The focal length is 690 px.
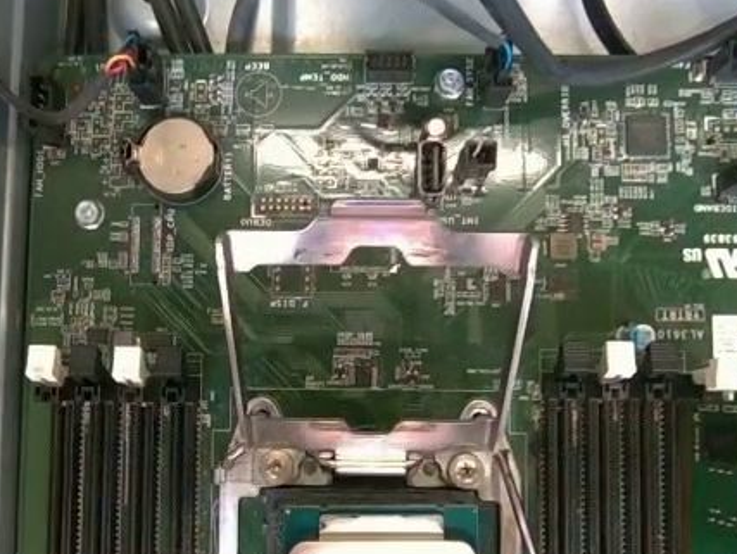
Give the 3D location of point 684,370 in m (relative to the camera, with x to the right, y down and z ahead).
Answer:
(0.081, 0.024, 0.176)

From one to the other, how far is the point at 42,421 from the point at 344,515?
8.1cm

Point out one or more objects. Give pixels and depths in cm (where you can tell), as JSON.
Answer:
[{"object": "green motherboard", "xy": [625, 230], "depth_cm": 18.2}, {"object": "cpu cover", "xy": [377, 242]}]

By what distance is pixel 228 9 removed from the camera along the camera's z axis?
0.21 m

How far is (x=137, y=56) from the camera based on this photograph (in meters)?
0.17

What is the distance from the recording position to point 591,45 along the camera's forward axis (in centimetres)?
20.2

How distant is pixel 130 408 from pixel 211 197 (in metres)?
0.06

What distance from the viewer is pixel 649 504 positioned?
0.546 feet

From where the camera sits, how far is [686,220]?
18.2 cm

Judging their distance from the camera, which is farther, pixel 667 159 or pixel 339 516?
pixel 667 159

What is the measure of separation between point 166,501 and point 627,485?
0.378 ft

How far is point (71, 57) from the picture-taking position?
0.19 metres

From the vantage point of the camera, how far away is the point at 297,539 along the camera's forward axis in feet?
0.50

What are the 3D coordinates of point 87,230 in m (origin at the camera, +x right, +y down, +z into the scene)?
(-0.074, -0.012, 0.179)

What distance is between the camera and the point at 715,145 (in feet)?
0.61

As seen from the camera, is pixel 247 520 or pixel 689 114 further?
pixel 689 114

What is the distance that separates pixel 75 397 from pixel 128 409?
0.044 feet
